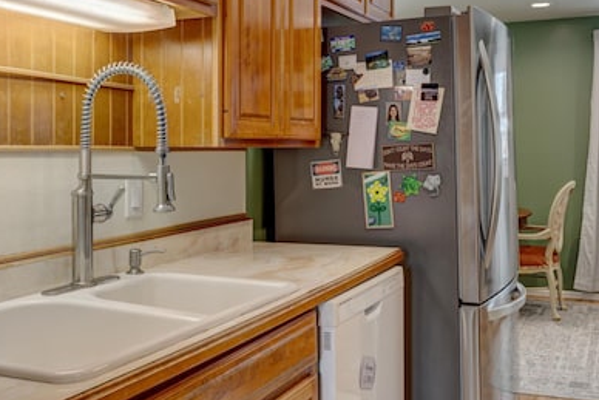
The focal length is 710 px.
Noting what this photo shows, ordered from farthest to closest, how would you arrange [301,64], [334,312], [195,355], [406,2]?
[406,2] → [301,64] → [334,312] → [195,355]

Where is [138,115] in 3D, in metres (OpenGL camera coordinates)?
(-0.48, 0.26, -2.17)

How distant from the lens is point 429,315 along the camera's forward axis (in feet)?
8.61

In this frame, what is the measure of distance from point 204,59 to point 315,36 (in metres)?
0.64

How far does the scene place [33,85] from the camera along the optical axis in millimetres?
1855

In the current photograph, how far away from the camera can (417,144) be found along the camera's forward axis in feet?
8.46

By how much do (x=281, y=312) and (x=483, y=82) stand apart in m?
1.32

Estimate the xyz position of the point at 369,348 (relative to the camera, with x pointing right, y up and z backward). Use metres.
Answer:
(0.22, -0.45, -2.20)

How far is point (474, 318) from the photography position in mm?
2558

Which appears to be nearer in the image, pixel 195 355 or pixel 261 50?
pixel 195 355

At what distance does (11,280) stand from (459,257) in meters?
1.48

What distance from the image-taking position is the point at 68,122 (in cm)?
197

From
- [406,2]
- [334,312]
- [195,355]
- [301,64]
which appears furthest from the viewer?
[406,2]

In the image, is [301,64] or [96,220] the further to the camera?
[301,64]

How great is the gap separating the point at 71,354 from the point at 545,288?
492cm

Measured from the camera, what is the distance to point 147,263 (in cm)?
222

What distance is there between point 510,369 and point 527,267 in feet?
7.27

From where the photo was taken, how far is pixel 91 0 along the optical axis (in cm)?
173

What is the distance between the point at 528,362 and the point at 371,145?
85.2 inches

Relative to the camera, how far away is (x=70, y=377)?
1.15 meters

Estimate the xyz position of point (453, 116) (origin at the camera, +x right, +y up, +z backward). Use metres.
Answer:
(0.55, 0.30, -2.51)

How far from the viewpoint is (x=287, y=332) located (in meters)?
1.74

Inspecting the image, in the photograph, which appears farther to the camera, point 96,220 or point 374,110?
point 374,110
